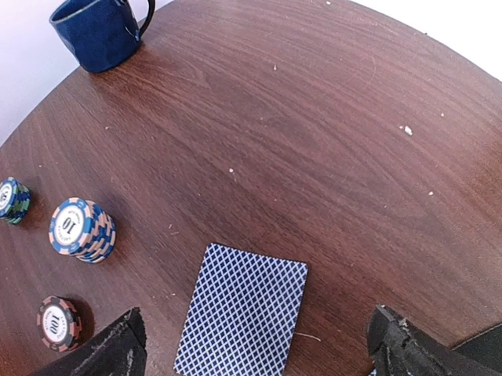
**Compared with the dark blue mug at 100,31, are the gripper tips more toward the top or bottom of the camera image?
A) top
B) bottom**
B

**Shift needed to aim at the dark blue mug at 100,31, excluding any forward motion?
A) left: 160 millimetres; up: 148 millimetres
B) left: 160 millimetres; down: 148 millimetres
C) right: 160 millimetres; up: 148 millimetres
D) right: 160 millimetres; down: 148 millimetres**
A

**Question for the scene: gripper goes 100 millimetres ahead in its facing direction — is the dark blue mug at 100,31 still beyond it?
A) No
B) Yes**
B

